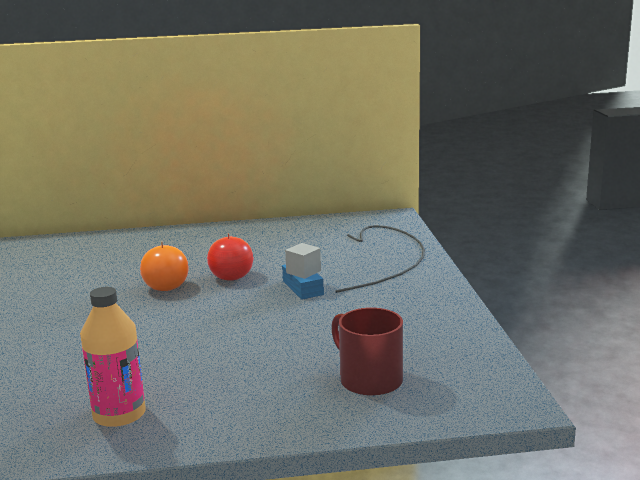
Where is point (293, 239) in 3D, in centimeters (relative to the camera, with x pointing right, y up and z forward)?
(-5.0, 0.1, 159.4)

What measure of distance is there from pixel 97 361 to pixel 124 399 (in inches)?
2.34

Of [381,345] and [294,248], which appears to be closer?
[381,345]

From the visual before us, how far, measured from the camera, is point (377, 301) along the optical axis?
52.06 inches

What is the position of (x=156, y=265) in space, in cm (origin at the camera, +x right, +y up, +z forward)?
(-26.1, -4.1, 134.7)

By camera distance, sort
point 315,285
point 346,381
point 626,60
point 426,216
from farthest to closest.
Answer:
point 626,60
point 426,216
point 315,285
point 346,381

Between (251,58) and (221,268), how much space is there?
1.466ft

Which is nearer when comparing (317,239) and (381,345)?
(381,345)

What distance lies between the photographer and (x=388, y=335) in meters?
1.04

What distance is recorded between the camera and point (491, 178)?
13.288 feet

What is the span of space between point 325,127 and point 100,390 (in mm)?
822

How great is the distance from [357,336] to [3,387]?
0.47m

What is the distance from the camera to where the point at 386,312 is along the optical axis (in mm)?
1099

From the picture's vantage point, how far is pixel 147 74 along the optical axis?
1.59 metres

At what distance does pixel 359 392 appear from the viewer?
1.06 m

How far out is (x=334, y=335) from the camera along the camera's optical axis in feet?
3.72

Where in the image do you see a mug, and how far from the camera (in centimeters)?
(369, 354), 104.1 centimeters

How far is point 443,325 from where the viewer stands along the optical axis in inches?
48.70
